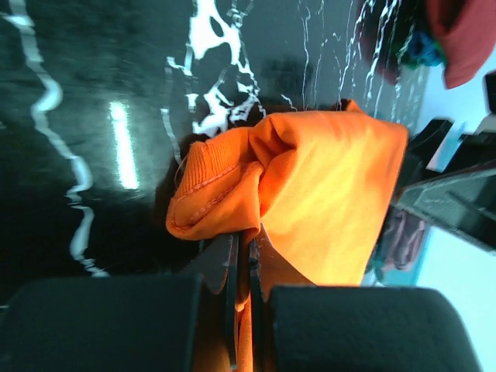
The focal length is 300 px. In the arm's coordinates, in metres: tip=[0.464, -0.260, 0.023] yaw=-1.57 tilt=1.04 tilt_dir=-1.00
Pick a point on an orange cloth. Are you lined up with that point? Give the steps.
Orange cloth: at (311, 174)
Going straight down, the gripper lands at: (231, 222)
Gap right in the image ≈ 0.036 m
Gap up in the image ≈ 0.022 m
Image right, in the arm's axes = (cos(yaw), sin(yaw)) = (cos(-1.57), sin(-1.57)) = (0.001, -1.000)
Image up, in the arm's axes = (-sin(yaw), cos(yaw)) = (1.000, 0.001)
Move = gap right × image right + gap up × image up = 0.036 × (0.001, -1.000) + 0.022 × (1.000, 0.001) = (0.022, -0.036) m
Target = tip + move = (0.464, -0.260) + (0.022, -0.036) = (0.486, -0.296) m
Distance to move = √(0.022² + (-0.036)²) = 0.042 m
Lined up (within 0.02 m)? 0.042 ≥ 0.02, so no
